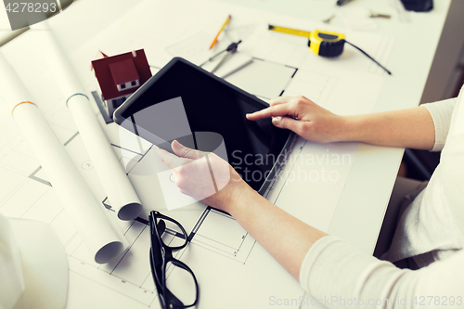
### distance from camera to the house model @ <121, 77>?
~59.5 centimetres.

### Using depth, how far is the rolled blueprint @ <90, 129> from the measuring tape @ <323, 42>?
~44.7 centimetres.

### So how far away from us is the glasses lens @ <181, 283> in this picture?
~46.4 centimetres.

### In this picture, how far from the camera is the black tablet @ <206, 111>?
~56.2 centimetres.

### How far back from the lens is the rolled blueprint @ <90, 129>?
~57.6 centimetres.

### How far is it from the black tablet @ <206, 111> over to the house model @ <121, 77>?
~14.6 centimetres.

